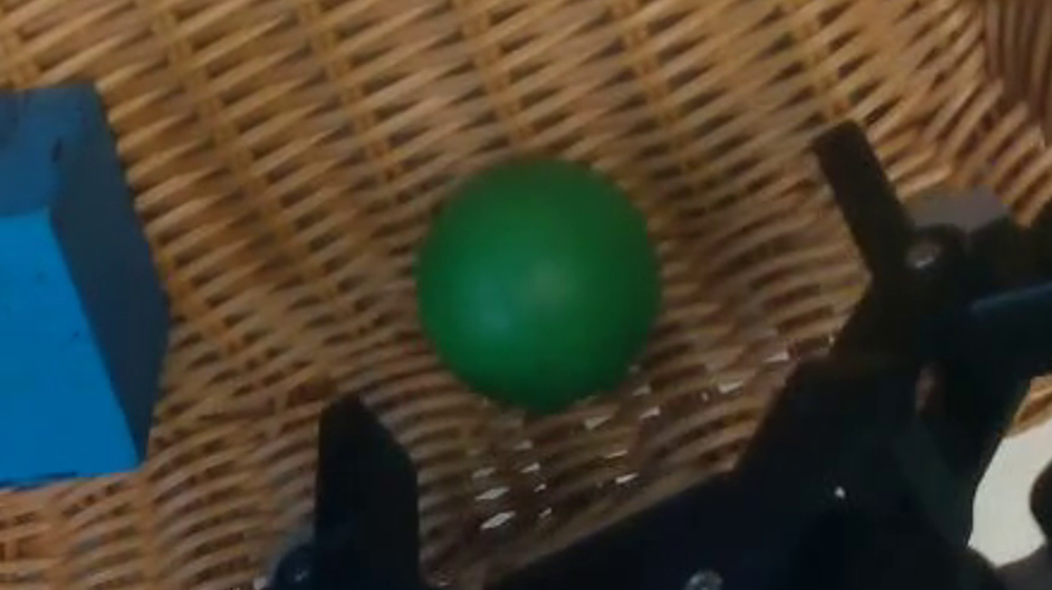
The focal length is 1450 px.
With col = 1 - int(2 * x / width), which index would the basket @ <307, 63> get, column 1 or column 0? column 1
If a grasp were aimed at the exact centre of this view, on which side of the gripper would the basket @ <307, 63> be, right or left? left
